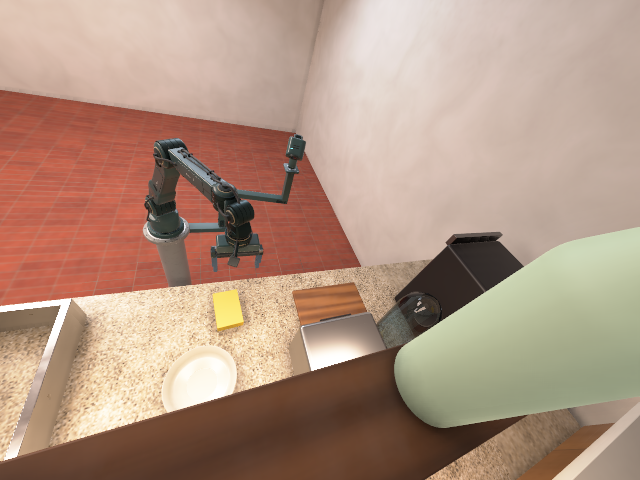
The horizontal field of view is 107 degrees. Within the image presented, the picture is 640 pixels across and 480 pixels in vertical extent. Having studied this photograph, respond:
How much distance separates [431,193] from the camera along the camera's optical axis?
1672mm

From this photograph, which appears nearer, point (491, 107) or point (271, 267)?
point (491, 107)

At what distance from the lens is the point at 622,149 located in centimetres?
89.2

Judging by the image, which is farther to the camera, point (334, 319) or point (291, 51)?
point (291, 51)

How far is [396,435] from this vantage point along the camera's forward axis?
207 millimetres

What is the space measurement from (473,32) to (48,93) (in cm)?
448.4

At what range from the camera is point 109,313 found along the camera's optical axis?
797 millimetres

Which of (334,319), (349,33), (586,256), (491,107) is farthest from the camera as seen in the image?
(349,33)

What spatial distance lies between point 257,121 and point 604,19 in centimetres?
378.3

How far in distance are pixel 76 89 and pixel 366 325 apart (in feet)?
14.350

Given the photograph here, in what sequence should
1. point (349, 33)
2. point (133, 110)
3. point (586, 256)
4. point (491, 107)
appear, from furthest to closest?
point (133, 110) → point (349, 33) → point (491, 107) → point (586, 256)

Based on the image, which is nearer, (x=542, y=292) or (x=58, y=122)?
(x=542, y=292)

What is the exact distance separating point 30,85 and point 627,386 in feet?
15.819

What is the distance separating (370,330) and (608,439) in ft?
1.930

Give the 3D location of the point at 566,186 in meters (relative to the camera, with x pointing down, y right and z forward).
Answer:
(-0.233, 1.074, 1.036)

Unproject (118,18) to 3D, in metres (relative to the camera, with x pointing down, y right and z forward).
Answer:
(-2.429, -2.210, 2.608)

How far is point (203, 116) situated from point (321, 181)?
2.072 meters

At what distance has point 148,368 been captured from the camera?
73.0 centimetres

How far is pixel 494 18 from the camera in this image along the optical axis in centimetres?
126.3

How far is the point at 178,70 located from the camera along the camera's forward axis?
3.090 m

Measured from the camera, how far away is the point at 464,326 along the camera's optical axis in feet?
0.562

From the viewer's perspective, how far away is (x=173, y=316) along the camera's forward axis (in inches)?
33.33

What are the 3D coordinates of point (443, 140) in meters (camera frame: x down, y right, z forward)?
(-0.656, 0.815, 1.569)
